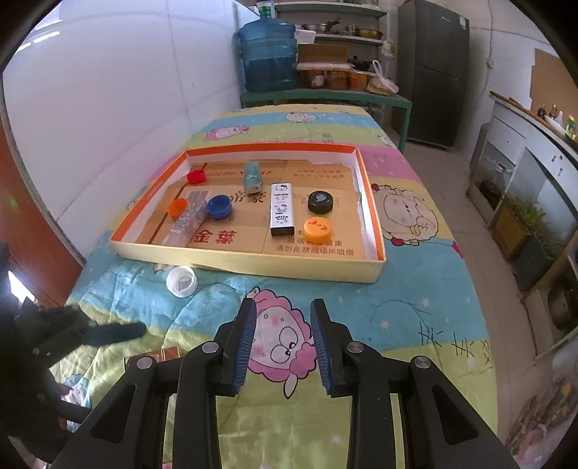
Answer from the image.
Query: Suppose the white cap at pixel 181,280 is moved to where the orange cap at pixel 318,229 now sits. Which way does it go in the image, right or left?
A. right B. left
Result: A. right
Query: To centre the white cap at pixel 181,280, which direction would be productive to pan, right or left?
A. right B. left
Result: B. left
